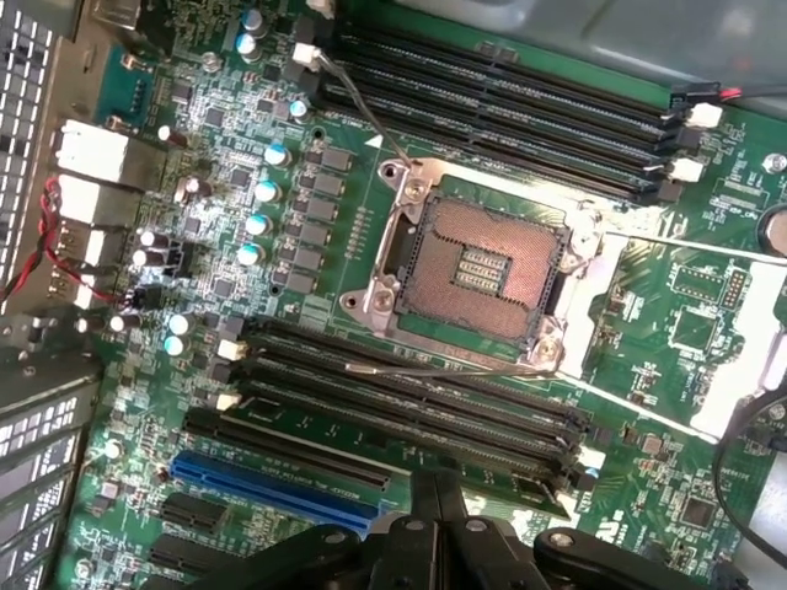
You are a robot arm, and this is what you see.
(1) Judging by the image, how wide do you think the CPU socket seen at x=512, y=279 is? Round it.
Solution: The CPU socket seen at x=512, y=279: about 0.09 metres.
